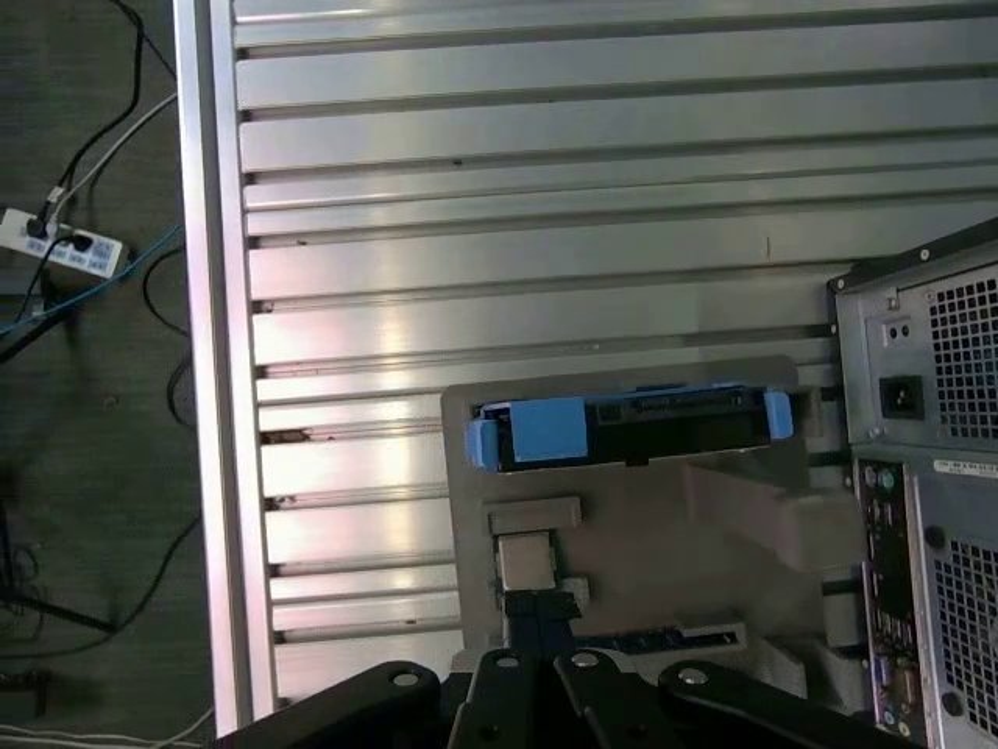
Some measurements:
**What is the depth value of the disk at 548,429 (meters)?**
Roughly 0.217 m

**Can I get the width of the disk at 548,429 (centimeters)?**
Roughly 2.5 cm

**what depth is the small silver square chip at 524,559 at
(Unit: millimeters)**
Roughly 357 mm

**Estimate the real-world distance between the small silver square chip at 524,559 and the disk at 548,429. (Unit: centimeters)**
Roughly 16.4 cm

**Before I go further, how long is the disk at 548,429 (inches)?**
Roughly 4.5 in

